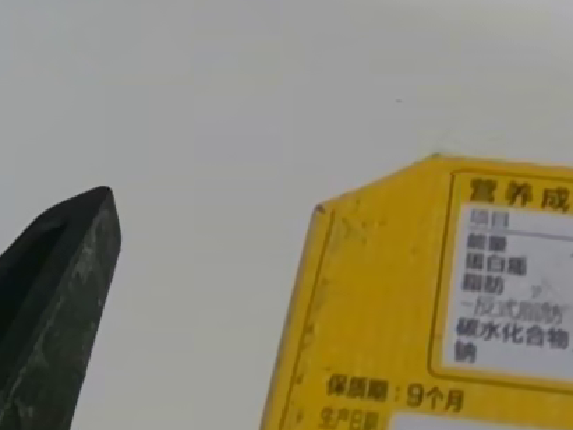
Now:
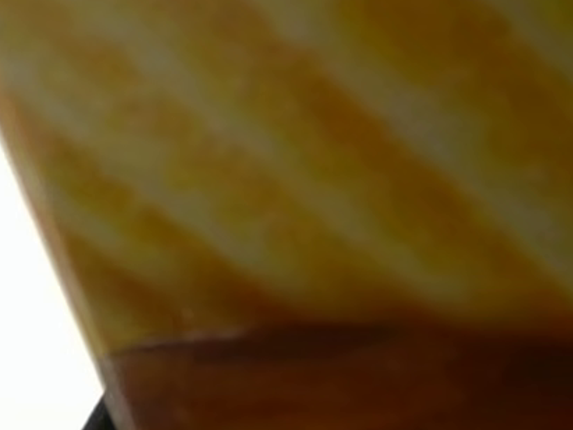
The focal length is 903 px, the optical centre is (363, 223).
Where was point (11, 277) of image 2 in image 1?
out of view
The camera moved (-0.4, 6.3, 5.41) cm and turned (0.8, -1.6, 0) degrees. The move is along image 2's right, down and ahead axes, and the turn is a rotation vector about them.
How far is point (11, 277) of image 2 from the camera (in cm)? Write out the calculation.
Match in image 1: out of view, so can't triangulate
Depth ≈ 25.2 cm
